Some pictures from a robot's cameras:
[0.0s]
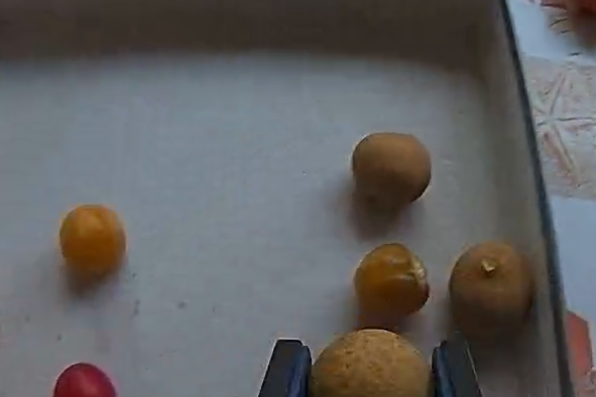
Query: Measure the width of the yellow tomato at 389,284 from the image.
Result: 22 mm
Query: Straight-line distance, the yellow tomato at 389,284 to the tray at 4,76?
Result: 168 mm
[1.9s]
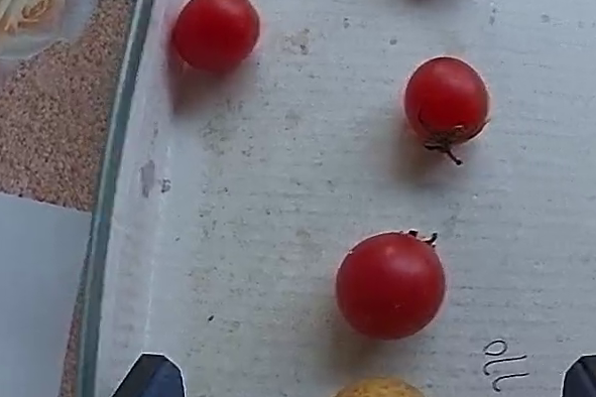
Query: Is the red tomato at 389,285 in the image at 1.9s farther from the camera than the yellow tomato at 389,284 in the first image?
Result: No
